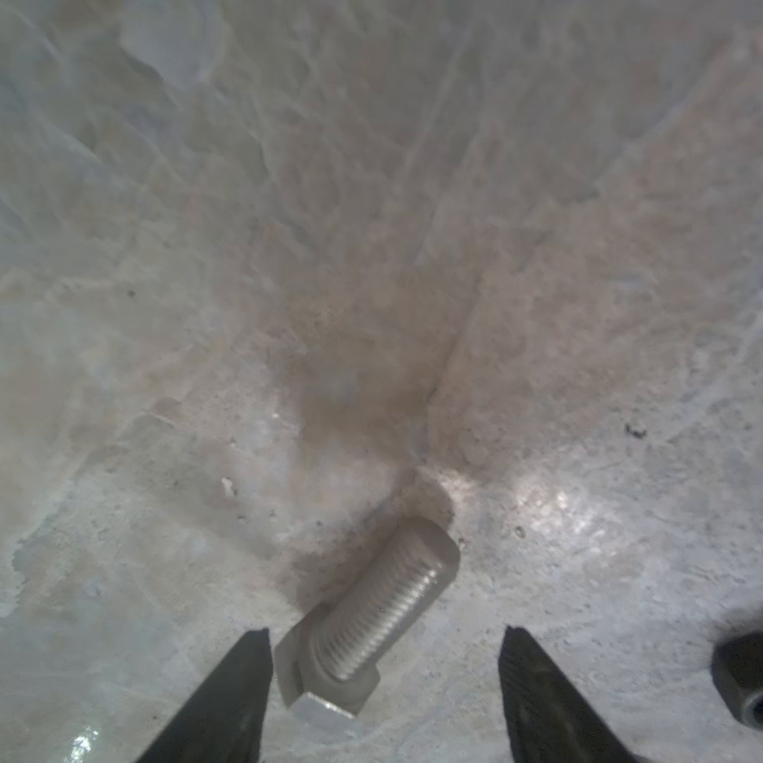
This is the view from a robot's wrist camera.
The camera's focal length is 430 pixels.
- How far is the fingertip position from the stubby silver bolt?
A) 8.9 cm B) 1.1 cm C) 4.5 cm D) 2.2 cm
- B
